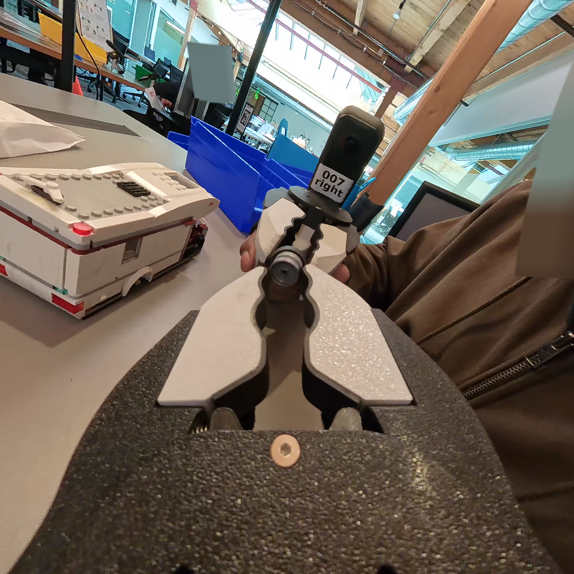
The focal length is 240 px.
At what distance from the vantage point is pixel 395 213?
4535 millimetres

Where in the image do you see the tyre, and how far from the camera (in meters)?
[288,251], 0.141 meters

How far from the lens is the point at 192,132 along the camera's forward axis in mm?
501

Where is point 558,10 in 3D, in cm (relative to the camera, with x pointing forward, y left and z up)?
(172.7, -194.4, 198.2)

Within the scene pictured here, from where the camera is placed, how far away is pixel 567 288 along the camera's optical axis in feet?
0.595

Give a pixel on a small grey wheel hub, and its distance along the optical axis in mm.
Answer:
[285, 273], 138 mm

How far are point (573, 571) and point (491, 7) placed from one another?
2088mm

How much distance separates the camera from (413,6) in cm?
363.0

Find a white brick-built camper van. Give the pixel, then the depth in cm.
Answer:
(93, 223), 13.6 cm

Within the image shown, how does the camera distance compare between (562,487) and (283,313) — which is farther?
(283,313)

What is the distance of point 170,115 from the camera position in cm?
191.7

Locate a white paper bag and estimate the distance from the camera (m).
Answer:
(28, 136), 0.282 m

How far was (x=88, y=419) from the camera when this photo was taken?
128 mm

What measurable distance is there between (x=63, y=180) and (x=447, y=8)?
503.5cm

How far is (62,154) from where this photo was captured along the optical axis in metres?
0.327

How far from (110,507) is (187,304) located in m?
0.197

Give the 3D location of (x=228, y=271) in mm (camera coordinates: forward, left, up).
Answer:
(306, 74, 19)

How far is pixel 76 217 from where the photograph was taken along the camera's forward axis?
134 mm

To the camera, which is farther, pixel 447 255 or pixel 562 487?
pixel 447 255

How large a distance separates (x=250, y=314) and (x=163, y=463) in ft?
0.170

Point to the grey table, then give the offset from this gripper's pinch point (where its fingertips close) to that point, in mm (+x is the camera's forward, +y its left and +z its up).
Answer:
[46, 372], offset (-9, 134, -58)

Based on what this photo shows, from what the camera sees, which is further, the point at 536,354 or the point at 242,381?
the point at 536,354
